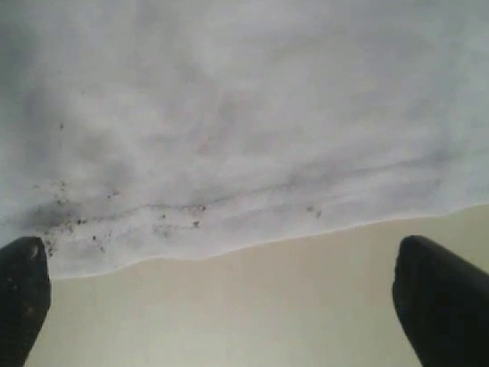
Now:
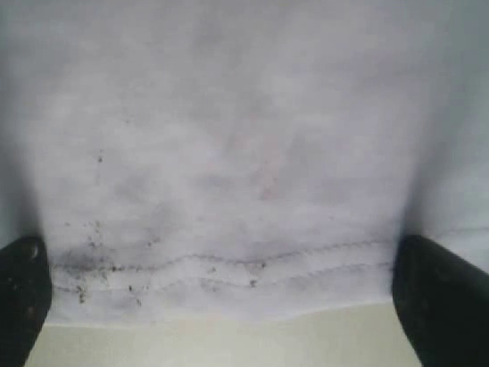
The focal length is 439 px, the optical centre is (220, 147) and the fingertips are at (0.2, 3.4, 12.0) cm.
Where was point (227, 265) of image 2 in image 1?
[174, 211]
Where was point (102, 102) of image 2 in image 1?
[61, 78]
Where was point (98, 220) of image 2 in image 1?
[63, 179]
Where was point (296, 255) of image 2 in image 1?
[230, 199]
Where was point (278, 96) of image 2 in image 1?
[206, 68]
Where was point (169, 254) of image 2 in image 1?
[126, 205]
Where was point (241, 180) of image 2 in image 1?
[181, 138]
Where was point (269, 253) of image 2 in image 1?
[208, 198]
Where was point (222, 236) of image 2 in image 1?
[168, 186]
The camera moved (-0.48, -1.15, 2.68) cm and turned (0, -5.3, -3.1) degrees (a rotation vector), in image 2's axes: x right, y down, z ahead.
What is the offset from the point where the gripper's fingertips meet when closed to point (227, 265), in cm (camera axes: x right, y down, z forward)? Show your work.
Match in image 1: (174, 211)
Lens distortion: small
With the camera's turn undone = (174, 211) rotated by (0, 5.3, 3.1) degrees = (211, 209)
Disparity in y = 209 - 265 = -56 px
Pixels from centre = 209 - 147 = 62 px
Depth = (focal length × move down - pixels from centre × move ahead) / disparity = (439 × (-1.15) - 62 × 2.68) / (-56) = (-504.85 - 166.16) / (-56) = -671.01 / (-56) = 12.0 cm
Right of the camera = (x - centre x) × depth / focal length = (227 - 220) × 12.0 / 439 = 0.2 cm
Down from the camera = (y - centre y) × depth / focal length = (265 - 147) × 12.0 / 439 = 3.2 cm
From the fingertips = (right, down, depth) - fingertips = (0.2, 3.2, 12.0) - (0.2, 3.4, 12.0) = (0.0, -0.2, 0.0) cm
Between the fingers? yes
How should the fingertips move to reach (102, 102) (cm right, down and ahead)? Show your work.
Match in image 1: (61, 78)
Lens distortion: small
With the camera's turn undone = (61, 78) rotated by (0, 5.3, 3.1) degrees = (109, 73)
Disparity in y = 73 - 102 = -29 px
Pixels from centre = 73 - 147 = -74 px
Depth = (focal length × move down - pixels from centre × move ahead) / disparity = (439 × (-1.15) - (-74) × 2.68) / (-29) = (-504.85 - (-198.32)) / (-29) = -306.53 / (-29) = 10.6 cm
Right of the camera = (x - centre x) × depth / focal length = (102 - 220) × 10.6 / 439 = -2.8 cm
Down from the camera = (y - centre y) × depth / focal length = (102 - 147) × 10.6 / 439 = -1.1 cm
From the fingertips = (right, down, depth) - fingertips = (-2.8, -1.1, 10.6) - (0.2, 3.4, 12.0) = (-3.0, -4.5, -1.4) cm
Between the fingers? no
